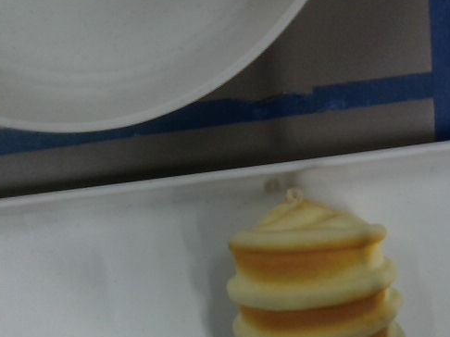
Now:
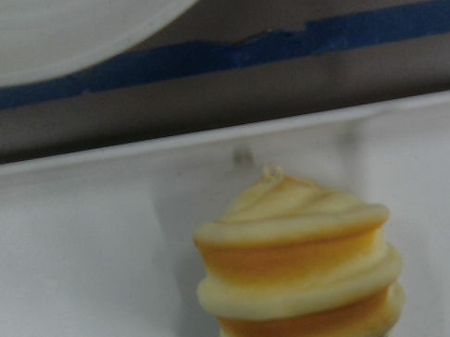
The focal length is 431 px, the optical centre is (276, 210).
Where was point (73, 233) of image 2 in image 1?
[117, 248]
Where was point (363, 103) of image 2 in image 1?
[357, 150]
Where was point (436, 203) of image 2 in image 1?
[416, 233]
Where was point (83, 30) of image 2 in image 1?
[143, 90]
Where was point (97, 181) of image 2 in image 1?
[140, 206]
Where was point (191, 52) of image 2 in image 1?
[222, 107]
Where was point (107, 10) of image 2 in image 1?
[162, 76]
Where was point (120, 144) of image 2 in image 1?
[161, 177]
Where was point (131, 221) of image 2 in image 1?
[165, 240]
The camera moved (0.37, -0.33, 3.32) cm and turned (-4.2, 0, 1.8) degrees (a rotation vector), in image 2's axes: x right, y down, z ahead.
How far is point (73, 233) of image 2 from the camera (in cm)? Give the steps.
Same point in image 1: (117, 248)
Lens distortion: small
Without the rotation = (117, 248) rotated by (4.2, 0, -1.8) degrees = (118, 221)
Parallax in x = 118 - 73 = 45 px
Pixels from centre = 118 - 276 = -158 px
Depth = (focal length * move right - pixels from centre * move ahead) / parallax = (431 * 0.37 - (-158) * 3.32) / 45 = (159.47 - (-524.56)) / 45 = 684.03 / 45 = 15.2 cm
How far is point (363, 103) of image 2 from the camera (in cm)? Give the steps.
Same point in image 1: (357, 150)
Lens distortion: small
Without the rotation = (357, 150) rotated by (4.2, 0, -1.8) degrees = (356, 115)
Parallax in y = 115 - 103 = 12 px
Pixels from centre = 115 - 210 = -95 px
Depth = (focal length * move down - pixels from centre * move ahead) / parallax = (431 * (-0.33) - (-95) * 3.32) / 12 = (-142.23 - (-315.4)) / 12 = 173.17 / 12 = 14.4 cm
